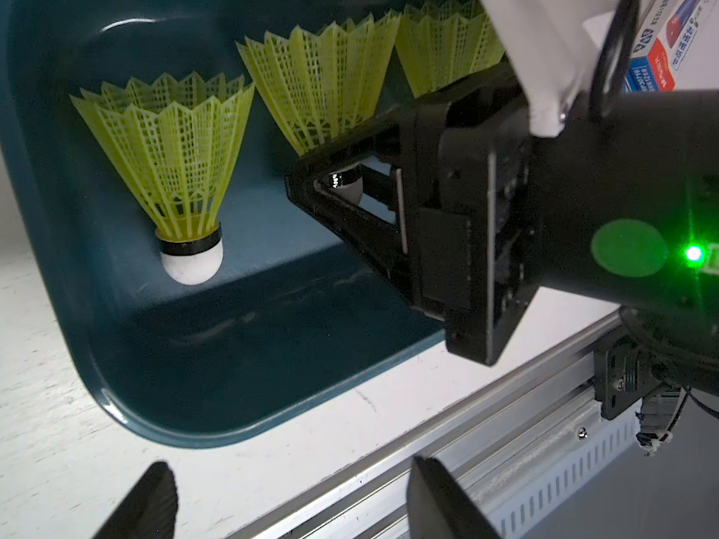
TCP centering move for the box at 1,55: 2.9 inches to the left and 3.0 inches up
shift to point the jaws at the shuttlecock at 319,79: 0.3 inches to the right and 2.5 inches up
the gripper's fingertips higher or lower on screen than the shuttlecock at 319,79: lower
